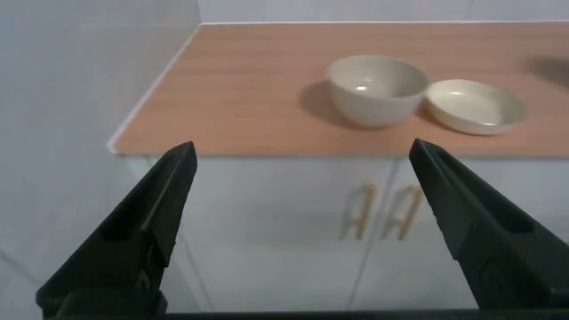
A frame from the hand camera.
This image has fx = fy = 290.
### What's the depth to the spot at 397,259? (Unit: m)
0.627 metres.

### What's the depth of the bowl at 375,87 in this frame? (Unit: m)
0.472 metres.

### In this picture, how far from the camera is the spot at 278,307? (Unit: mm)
840 millimetres.

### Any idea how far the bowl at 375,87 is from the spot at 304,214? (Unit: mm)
246 millimetres.

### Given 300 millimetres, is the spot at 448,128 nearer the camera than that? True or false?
False.

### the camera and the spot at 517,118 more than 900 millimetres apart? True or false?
False.

